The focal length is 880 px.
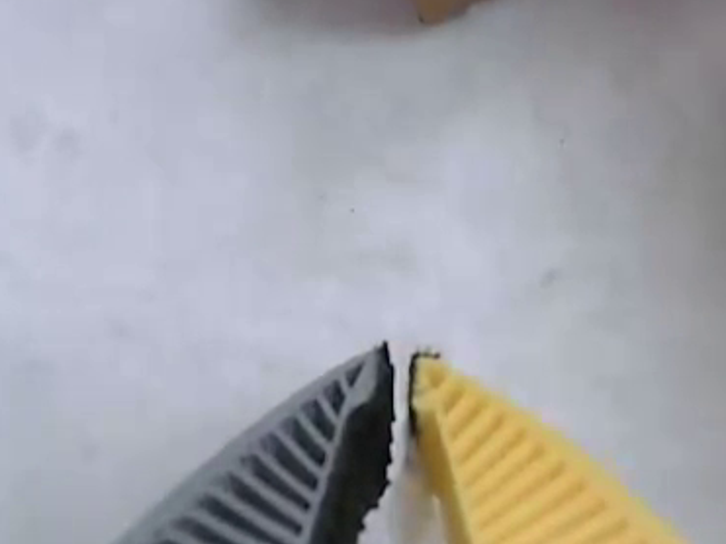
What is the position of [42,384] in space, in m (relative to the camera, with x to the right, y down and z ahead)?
(-0.067, 0.023, 0.196)

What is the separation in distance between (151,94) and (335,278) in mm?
69

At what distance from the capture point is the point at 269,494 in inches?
4.08

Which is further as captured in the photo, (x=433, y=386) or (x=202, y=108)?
(x=202, y=108)

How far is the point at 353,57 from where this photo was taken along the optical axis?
19.3cm

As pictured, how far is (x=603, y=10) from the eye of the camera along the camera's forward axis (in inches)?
6.88

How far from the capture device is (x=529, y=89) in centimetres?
17.6

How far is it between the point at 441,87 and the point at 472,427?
8.9 centimetres

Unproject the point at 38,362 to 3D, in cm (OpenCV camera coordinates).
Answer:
(-6.9, 1.9, 19.8)

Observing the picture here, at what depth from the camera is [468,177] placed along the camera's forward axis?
0.573 ft

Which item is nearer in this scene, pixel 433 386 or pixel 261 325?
pixel 433 386

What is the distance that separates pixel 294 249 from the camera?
184mm

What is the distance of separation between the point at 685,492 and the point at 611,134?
0.067 meters

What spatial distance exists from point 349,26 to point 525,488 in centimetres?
12.4

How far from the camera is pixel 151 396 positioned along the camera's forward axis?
0.186 meters

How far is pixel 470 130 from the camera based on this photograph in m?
0.178

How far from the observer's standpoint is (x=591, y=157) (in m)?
0.166

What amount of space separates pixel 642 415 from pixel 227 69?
0.120m

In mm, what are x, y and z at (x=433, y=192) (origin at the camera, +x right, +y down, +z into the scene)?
(14, -16, 176)

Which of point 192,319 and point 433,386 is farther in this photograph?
point 192,319

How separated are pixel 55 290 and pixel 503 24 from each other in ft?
0.372
